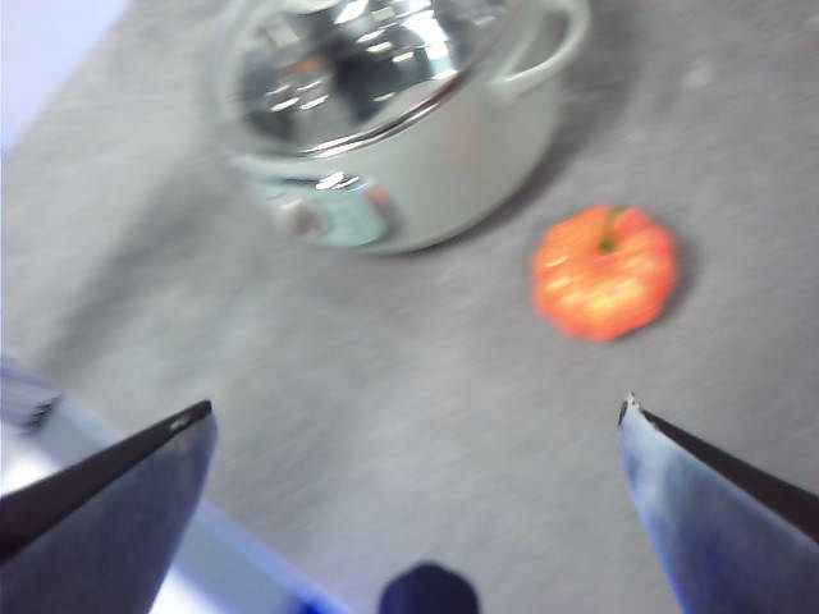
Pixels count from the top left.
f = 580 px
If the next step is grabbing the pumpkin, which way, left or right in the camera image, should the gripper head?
Right.
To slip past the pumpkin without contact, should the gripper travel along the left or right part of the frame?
Left.
